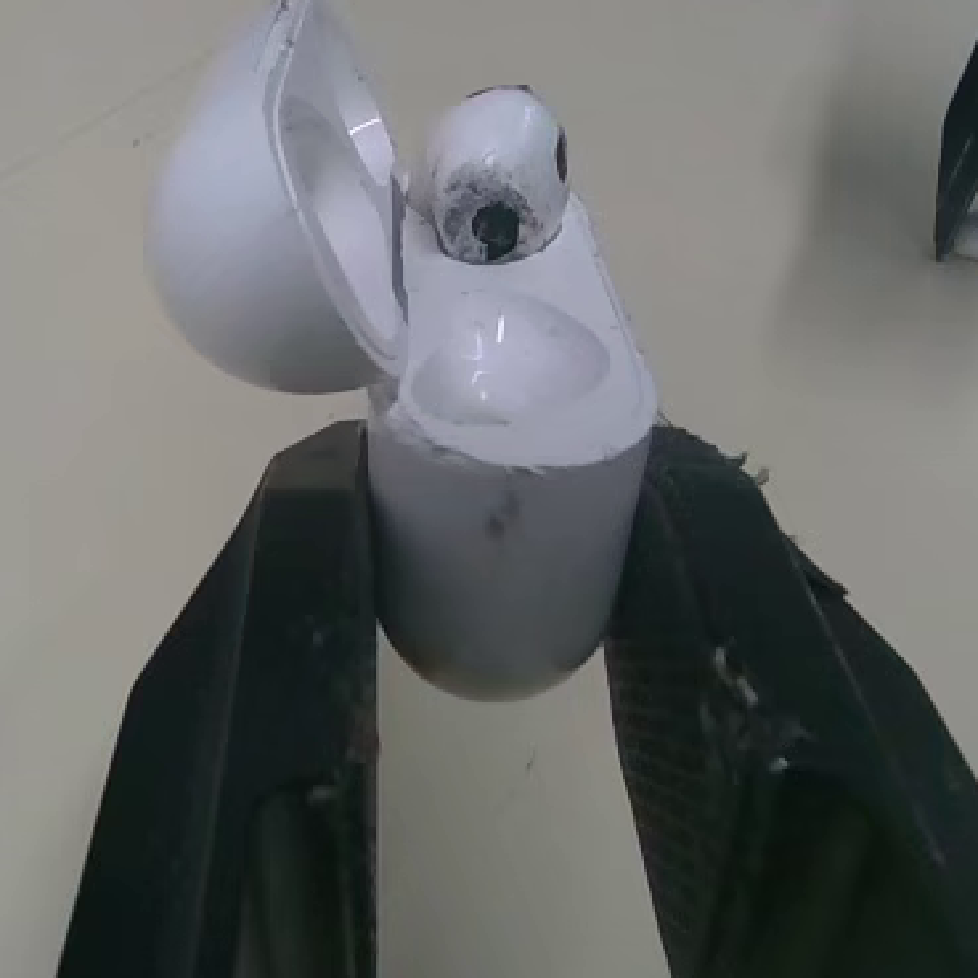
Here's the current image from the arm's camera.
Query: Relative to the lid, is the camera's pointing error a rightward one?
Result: yes
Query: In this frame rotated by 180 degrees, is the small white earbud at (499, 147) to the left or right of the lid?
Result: left
